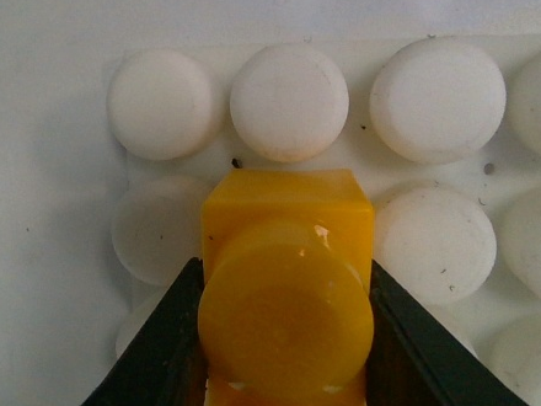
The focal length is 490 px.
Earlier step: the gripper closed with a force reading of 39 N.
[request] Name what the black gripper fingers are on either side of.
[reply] The black gripper fingers are on either side of a yellow-orange block with a round stud.
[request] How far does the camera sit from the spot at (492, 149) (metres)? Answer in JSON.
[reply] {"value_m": 0.113}
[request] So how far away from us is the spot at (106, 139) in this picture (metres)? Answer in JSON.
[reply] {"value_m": 0.131}
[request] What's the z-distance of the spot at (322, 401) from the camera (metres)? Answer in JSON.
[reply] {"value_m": 0.081}
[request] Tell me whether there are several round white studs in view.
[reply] Yes, several round white studs are in view.
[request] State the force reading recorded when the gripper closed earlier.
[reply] The force reading when the gripper closed was 39 N.
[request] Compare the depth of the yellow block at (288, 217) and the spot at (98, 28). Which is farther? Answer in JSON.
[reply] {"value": "spot at (98, 28)"}
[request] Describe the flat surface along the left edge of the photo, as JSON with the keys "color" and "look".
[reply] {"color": "white", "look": "plain and smooth"}
